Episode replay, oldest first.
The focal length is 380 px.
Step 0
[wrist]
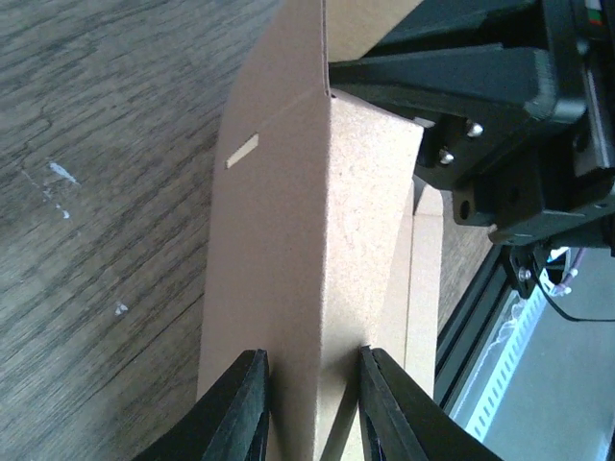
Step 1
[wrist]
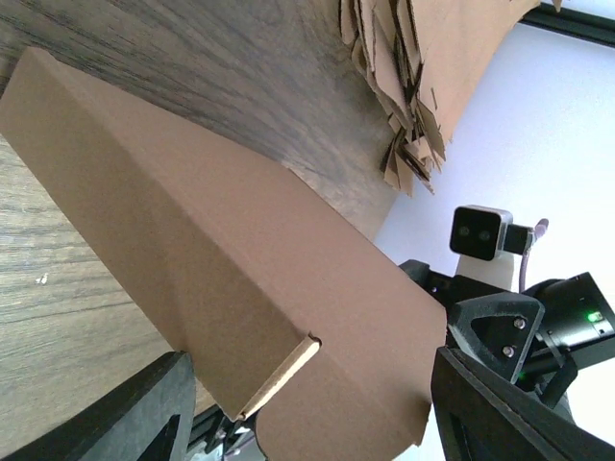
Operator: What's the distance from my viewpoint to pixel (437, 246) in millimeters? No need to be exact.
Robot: 759
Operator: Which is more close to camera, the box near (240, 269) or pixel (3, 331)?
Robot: box near (240, 269)
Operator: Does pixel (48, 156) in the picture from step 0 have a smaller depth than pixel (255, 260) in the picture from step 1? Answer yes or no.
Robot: No.
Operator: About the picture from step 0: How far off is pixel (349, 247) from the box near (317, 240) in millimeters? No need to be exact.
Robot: 8
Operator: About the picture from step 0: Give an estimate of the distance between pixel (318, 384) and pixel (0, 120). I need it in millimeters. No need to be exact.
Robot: 156
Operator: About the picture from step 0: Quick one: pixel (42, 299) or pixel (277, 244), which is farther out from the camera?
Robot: pixel (42, 299)
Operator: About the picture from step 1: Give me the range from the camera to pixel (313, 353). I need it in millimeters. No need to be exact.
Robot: 88
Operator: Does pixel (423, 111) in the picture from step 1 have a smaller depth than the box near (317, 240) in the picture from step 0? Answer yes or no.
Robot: No.
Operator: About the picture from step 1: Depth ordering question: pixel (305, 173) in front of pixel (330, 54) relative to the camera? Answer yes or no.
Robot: No.
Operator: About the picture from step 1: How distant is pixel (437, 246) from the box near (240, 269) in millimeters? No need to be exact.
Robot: 719
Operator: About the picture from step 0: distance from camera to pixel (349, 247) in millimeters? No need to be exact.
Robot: 88
